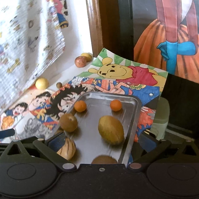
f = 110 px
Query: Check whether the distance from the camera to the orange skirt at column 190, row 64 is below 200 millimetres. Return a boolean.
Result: False
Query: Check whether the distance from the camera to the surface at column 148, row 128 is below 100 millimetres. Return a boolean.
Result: False
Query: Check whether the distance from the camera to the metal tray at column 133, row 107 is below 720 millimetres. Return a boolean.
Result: True
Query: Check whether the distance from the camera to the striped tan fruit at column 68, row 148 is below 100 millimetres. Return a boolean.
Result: False
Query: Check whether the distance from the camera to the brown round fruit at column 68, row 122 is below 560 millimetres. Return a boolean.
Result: True
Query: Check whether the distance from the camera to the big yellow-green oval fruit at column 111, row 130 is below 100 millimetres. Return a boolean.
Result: False
